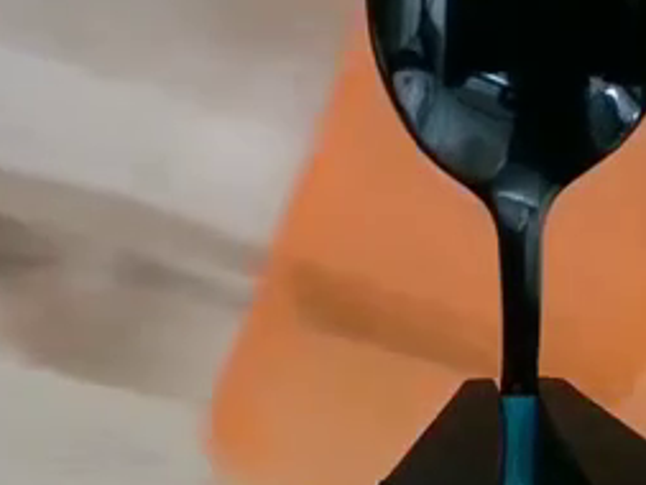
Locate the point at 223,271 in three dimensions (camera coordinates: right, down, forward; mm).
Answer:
(-26, 8, 235)

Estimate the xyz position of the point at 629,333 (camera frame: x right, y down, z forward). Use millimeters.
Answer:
(89, 26, 232)

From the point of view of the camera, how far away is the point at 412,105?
0.091 metres

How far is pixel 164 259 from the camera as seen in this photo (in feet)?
0.771

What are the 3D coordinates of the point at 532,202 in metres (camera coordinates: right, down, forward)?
(0.024, -0.005, 0.095)

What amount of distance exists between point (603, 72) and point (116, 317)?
18.2cm

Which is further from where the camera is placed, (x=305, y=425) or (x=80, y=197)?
(x=305, y=425)

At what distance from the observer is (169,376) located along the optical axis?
0.249 metres

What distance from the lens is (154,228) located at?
0.759 ft

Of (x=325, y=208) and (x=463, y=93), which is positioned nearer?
(x=463, y=93)

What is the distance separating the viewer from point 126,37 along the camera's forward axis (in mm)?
212

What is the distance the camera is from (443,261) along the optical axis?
0.228m

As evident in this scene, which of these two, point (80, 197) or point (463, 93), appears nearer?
point (463, 93)

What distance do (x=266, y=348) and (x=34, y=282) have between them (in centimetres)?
6.5

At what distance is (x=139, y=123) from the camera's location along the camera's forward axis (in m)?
0.221

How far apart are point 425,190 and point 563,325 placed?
0.057 m

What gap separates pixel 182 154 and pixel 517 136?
14.3 cm

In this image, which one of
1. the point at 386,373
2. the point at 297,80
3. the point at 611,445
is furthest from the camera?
the point at 386,373

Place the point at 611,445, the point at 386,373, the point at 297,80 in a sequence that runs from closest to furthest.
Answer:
the point at 611,445 < the point at 297,80 < the point at 386,373

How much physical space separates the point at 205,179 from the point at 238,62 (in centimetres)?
3.2

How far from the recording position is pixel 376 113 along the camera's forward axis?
8.42 inches

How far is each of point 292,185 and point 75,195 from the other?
5.7cm

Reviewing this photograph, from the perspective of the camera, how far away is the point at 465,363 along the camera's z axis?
24.0 cm
